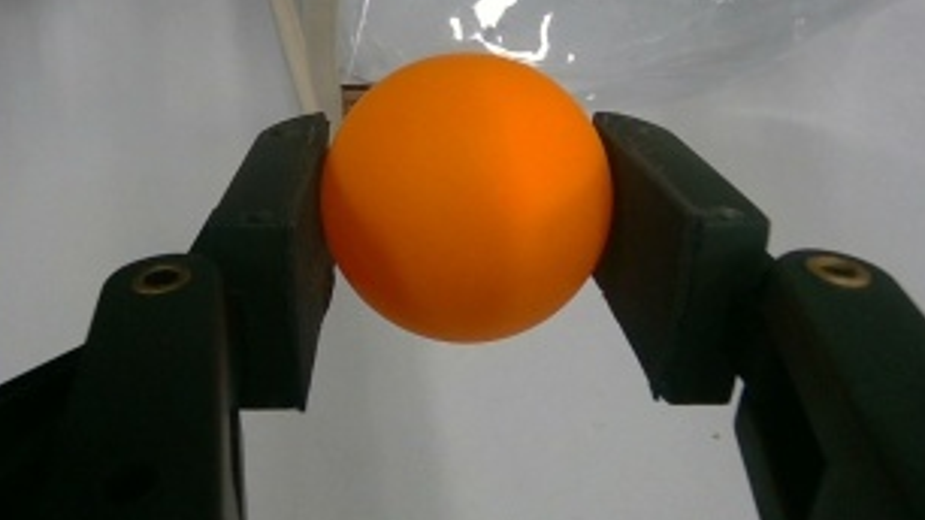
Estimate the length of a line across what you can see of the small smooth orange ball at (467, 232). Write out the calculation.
Real size ≈ 4.2 cm
Opposite edges: (467, 55), (467, 340)
Size in the image = 340 - 55 = 285 px
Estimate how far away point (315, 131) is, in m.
0.105
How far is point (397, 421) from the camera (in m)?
0.265
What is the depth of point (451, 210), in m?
0.087
